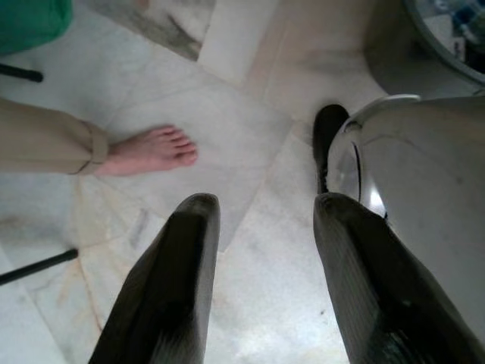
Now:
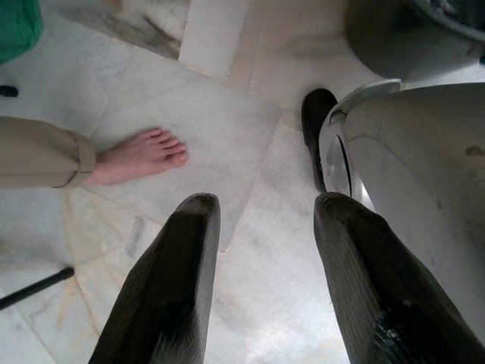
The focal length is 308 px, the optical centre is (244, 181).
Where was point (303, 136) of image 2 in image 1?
[311, 149]
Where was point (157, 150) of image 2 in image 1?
[168, 147]
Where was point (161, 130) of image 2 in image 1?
[173, 128]
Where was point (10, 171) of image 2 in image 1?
[27, 158]
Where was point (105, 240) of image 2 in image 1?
[110, 227]
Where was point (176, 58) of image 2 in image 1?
[195, 60]
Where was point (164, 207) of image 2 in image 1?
[169, 203]
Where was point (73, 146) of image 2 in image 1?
[88, 137]
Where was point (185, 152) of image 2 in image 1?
[195, 152]
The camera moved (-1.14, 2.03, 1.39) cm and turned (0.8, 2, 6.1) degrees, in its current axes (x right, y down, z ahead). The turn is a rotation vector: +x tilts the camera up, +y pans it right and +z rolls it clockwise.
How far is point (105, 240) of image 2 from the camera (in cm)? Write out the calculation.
Same point in image 1: (110, 227)
Lens distortion: small
Without the rotation = (110, 227) rotated by (-0.8, -2, -6.1) degrees = (103, 247)
Parallax in y = 247 - 240 = 7 px, too small to triangulate
Depth by eye ~ 67.8 cm
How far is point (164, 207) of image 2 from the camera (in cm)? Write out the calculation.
Same point in image 1: (169, 203)
Lens distortion: small
Without the rotation = (169, 203) rotated by (-0.8, -2, -6.1) degrees = (160, 216)
Parallax in y = 216 - 207 = 9 px, too small to triangulate
Depth by eye ~ 65.0 cm
